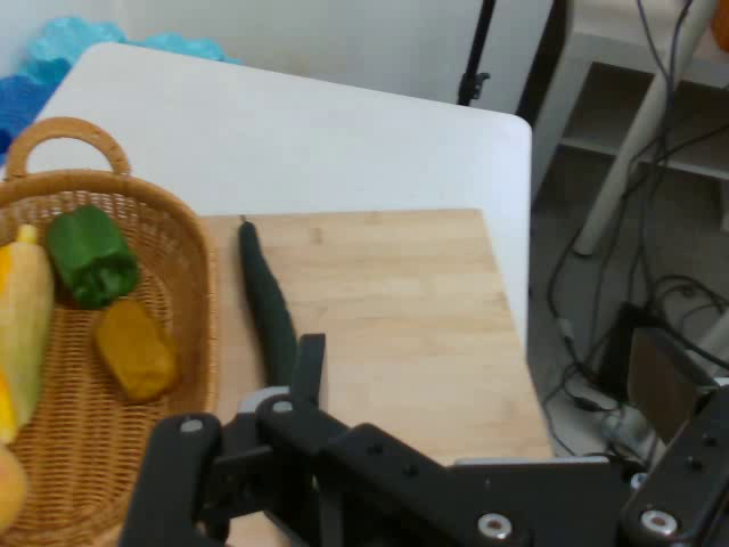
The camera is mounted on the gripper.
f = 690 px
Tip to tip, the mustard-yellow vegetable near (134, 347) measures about 8.8 cm.
